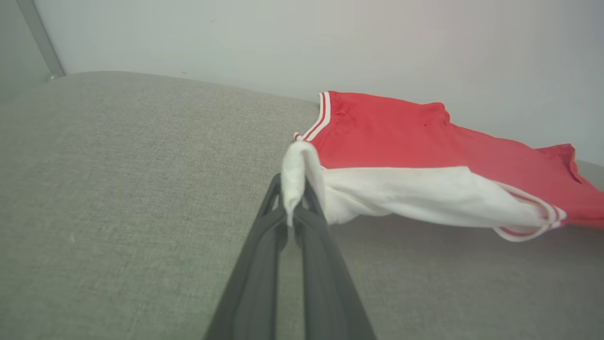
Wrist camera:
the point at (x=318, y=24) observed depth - 43 cm
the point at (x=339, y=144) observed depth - 27 cm
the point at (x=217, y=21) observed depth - 44 cm
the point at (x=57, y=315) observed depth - 11 cm
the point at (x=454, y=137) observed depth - 33 cm
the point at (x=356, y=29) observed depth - 43 cm
